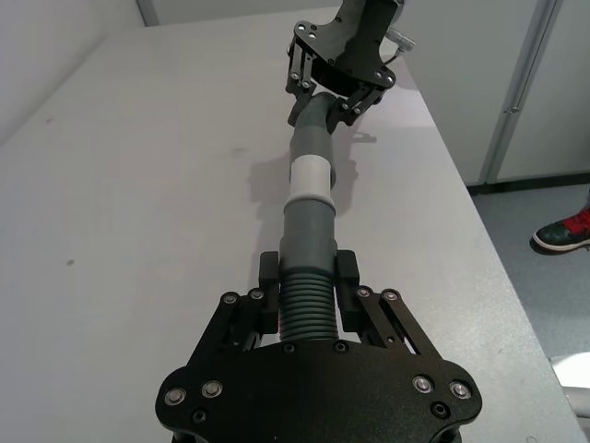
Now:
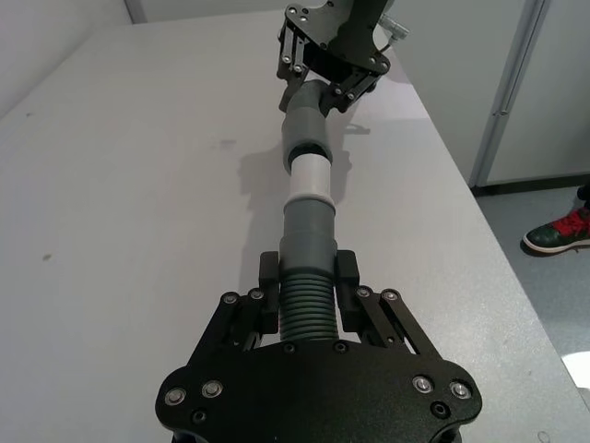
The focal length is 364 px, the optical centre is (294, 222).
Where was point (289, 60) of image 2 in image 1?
[298, 76]
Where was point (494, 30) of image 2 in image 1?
[506, 27]
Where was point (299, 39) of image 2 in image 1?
[307, 55]
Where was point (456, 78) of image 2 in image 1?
[467, 76]
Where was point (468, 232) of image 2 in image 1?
[469, 242]
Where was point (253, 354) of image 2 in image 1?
on the gripper
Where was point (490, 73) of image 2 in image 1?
[501, 70]
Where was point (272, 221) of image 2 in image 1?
[280, 229]
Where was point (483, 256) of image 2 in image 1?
[482, 266]
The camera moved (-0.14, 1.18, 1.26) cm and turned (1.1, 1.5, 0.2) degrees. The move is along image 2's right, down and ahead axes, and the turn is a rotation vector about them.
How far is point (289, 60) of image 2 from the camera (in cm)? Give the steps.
In image 1: (298, 76)
Lens distortion: small
With the camera's turn undone = (298, 76) rotated by (-1.1, -1.5, -0.2) degrees = (288, 84)
Parallax in y = 84 − 60 = 24 px
Pixels from centre = 84 − 222 = -138 px
Depth = (focal length × move down − pixels from centre × move ahead) / parallax = (364 × 1.18 − (-138) × 1.26) / 24 = (429.52 − (-173.88)) / 24 = 603.4 / 24 = 25.1 cm
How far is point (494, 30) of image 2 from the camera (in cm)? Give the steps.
In image 1: (506, 27)
Lens distortion: small
With the camera's turn undone = (506, 27) rotated by (-1.1, -1.5, -0.2) degrees = (491, 38)
Parallax in y = 38 − 30 = 8 px, too small to triangulate
Depth ≈ 88.1 cm
